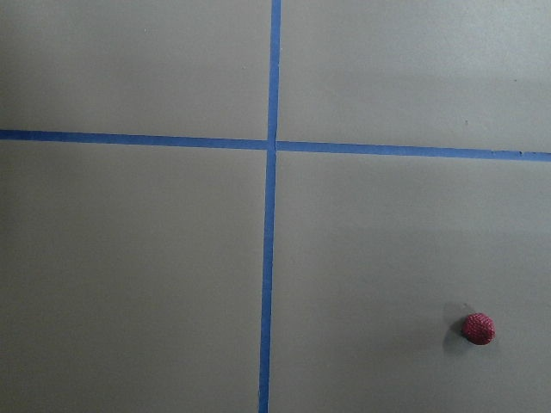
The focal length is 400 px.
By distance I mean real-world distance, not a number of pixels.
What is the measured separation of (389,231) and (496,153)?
0.464 ft

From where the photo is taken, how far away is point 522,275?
16.52 inches

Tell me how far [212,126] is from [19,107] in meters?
0.19

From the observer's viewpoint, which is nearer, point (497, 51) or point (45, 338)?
point (45, 338)

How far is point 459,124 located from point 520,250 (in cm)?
14.8

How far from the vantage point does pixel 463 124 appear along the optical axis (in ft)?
1.38

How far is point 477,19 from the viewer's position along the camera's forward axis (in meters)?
0.42

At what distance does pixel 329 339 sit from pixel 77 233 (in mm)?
274

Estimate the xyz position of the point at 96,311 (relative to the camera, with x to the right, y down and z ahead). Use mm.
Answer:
(-177, 102, 396)

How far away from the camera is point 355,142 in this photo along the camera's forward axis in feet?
1.36

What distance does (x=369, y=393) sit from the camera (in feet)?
1.34

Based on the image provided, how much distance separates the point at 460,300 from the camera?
415mm

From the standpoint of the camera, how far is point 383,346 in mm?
410

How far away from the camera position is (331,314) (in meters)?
0.41

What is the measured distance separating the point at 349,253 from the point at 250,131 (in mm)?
161

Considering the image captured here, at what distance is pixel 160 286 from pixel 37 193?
0.503ft

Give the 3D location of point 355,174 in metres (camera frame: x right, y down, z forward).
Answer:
(0.083, -0.036, 0.413)

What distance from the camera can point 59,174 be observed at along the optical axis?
398 mm

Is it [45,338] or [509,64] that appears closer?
[45,338]

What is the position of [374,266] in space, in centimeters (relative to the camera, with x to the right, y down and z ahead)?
(10.2, 5.9, 41.2)
